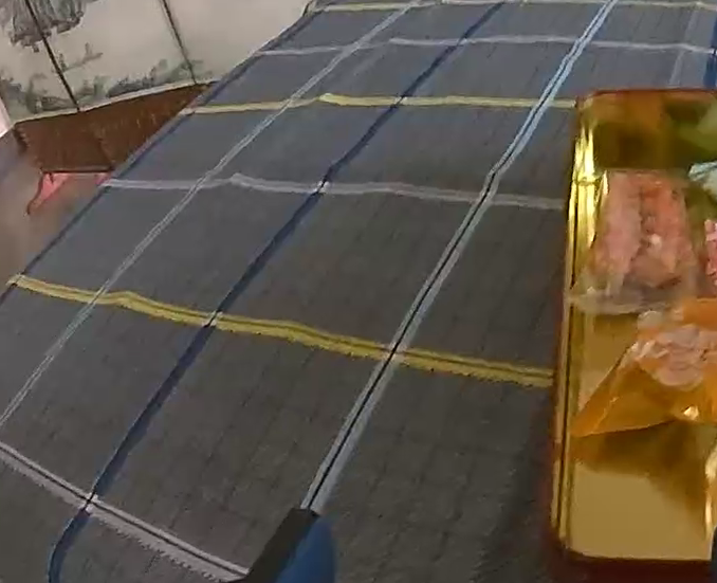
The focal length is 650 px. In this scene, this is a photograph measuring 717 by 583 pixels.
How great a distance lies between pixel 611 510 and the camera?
0.196 meters

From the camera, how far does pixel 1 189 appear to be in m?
2.385

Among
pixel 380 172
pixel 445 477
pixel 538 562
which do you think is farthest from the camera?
pixel 380 172

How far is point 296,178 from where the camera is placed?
418mm

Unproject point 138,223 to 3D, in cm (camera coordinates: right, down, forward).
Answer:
(-15.7, -4.8, 44.0)

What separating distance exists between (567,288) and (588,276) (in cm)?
4.2

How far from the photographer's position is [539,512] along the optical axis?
20.5 centimetres

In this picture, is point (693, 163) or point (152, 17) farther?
point (152, 17)

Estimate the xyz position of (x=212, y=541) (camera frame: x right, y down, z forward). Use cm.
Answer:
(-6.1, 9.4, 23.6)

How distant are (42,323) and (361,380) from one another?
240 millimetres

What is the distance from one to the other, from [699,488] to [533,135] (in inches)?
9.93

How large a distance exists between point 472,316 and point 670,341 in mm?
97

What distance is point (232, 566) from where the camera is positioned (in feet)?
0.740

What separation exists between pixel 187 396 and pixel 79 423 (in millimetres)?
67

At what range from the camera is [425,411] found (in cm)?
25.2

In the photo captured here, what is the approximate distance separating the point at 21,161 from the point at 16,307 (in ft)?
8.195

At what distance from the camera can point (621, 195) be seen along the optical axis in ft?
0.919

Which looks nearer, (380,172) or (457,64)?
(380,172)

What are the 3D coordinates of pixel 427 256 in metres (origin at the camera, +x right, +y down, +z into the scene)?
(0.034, -0.017, 0.321)

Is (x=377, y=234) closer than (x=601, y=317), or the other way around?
(x=601, y=317)

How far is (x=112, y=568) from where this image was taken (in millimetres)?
240

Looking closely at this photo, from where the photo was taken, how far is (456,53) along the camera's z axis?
0.510 meters

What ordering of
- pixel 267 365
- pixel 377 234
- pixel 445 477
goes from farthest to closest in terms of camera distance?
pixel 377 234, pixel 267 365, pixel 445 477
